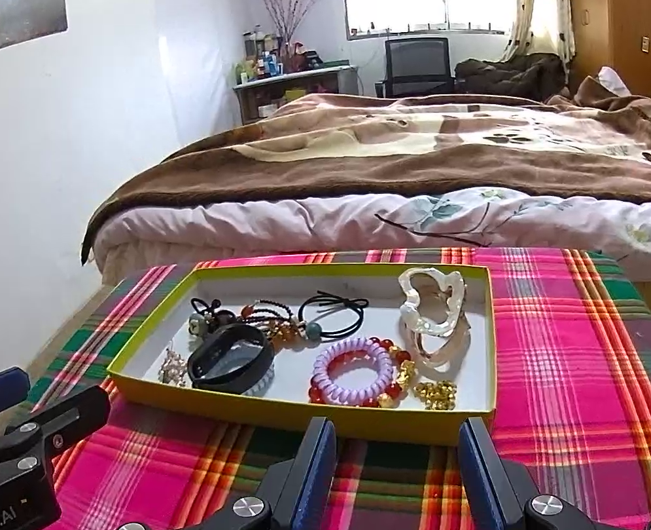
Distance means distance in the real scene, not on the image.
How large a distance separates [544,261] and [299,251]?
17.85 inches

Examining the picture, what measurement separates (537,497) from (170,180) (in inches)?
37.40

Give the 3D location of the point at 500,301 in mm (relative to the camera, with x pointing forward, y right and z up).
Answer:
(314, 145, -28)

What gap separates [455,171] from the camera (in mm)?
793

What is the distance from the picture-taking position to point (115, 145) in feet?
5.205

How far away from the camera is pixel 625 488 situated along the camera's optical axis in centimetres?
14.6

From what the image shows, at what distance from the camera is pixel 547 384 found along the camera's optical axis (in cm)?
22.6

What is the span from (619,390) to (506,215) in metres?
0.432

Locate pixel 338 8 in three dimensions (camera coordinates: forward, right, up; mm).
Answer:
(2474, 8, 1846)

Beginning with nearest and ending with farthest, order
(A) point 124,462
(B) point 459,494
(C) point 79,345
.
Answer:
1. (B) point 459,494
2. (A) point 124,462
3. (C) point 79,345

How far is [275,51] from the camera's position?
8.597 ft

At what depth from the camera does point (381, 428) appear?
20.7cm

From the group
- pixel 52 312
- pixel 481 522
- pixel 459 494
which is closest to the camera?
pixel 481 522

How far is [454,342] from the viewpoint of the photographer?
25.1 cm

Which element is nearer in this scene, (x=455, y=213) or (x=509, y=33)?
(x=455, y=213)

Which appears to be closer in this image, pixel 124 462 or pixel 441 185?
pixel 124 462

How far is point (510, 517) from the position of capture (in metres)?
0.062

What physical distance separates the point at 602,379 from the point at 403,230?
0.453 meters

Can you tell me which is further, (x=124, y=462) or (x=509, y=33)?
(x=509, y=33)

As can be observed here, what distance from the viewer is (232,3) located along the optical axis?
233.8 centimetres

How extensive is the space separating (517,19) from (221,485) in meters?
2.876

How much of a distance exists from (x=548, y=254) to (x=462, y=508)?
0.288m

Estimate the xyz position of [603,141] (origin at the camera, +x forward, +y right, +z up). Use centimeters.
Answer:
(106.2, 88.6, 45.5)
